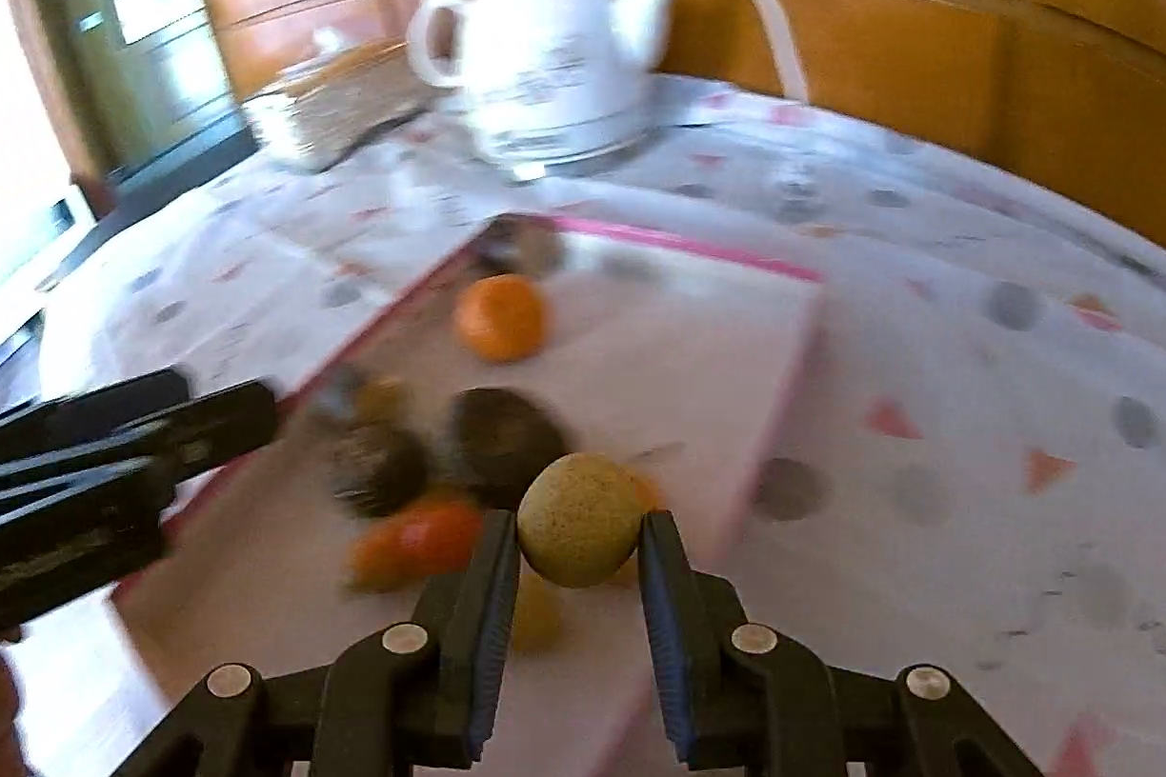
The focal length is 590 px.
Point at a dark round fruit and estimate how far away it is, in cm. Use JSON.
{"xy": [502, 438], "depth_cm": 21.1}
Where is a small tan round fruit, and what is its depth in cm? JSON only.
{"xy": [581, 511], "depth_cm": 10.9}
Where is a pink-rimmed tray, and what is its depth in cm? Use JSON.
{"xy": [676, 348], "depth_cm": 27.0}
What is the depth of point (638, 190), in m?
0.363
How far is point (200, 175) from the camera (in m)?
0.657
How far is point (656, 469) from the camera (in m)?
0.223
